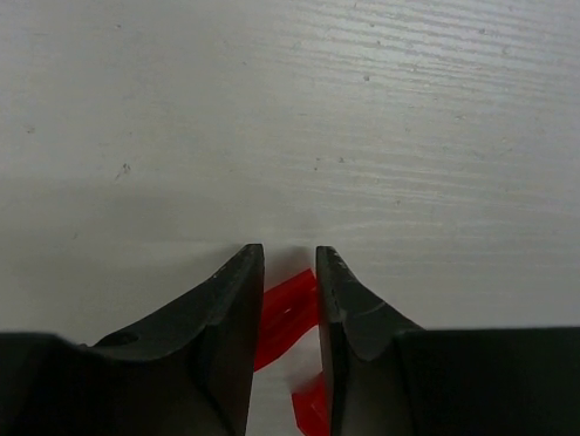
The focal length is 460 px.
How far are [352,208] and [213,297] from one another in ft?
0.240

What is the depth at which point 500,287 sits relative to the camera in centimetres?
16.9

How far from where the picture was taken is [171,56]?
0.145m

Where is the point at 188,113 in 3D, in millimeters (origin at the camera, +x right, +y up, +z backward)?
(-33, 34, -148)

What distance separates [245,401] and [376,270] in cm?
6.9

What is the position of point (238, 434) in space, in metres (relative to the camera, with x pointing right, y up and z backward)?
(-0.011, -0.048, -0.102)

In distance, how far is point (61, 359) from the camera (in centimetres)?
3.7

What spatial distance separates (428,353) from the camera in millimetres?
33

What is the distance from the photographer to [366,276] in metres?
0.163

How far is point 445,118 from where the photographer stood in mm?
156

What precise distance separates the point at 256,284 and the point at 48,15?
4.04 inches

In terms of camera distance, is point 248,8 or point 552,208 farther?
point 552,208

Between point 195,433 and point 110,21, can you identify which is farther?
point 110,21

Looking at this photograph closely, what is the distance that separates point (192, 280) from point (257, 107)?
2.44 inches

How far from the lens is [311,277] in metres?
0.158

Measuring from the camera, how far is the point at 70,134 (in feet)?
0.480

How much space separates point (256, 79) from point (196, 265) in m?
0.065

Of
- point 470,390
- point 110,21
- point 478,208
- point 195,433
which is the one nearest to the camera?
point 470,390

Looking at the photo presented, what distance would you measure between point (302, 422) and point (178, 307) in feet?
0.308

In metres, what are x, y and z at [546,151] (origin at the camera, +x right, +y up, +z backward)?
(0.094, 0.024, -0.161)

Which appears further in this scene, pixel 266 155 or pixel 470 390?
pixel 266 155

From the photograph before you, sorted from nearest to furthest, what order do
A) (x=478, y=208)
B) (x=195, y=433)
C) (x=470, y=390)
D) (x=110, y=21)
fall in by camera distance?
(x=470, y=390) → (x=195, y=433) → (x=110, y=21) → (x=478, y=208)

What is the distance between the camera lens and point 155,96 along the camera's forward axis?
14.7cm
